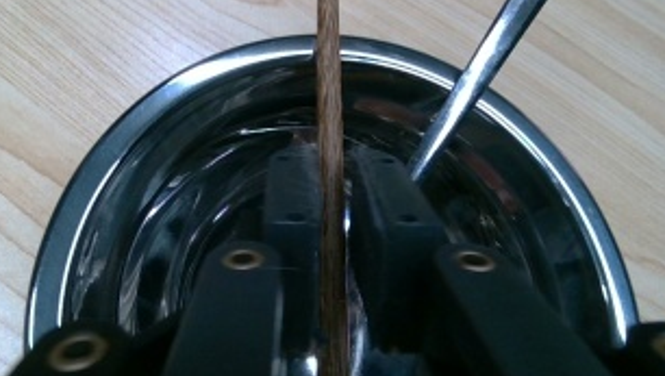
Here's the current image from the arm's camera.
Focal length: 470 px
Of the two, the metal utensil located at (505, 27) and point (88, 194), which one is farther back? Format: JSON Answer: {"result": "metal utensil located at (505, 27)"}
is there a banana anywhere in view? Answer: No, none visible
Estimate how far from the lens point (609, 40) is. Answer in millimetres. Roughly is fine. Format: JSON Answer: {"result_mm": 221}
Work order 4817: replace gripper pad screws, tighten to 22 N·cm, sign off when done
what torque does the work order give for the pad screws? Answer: The work order says 22 N·cm.
Distance of point (281, 227) from the lens in millimetres? Roughly is fine. Format: JSON Answer: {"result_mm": 75}
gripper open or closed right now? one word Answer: Closed
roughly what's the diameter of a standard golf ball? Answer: About 43 mm
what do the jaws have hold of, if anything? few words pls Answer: A thin brown stick
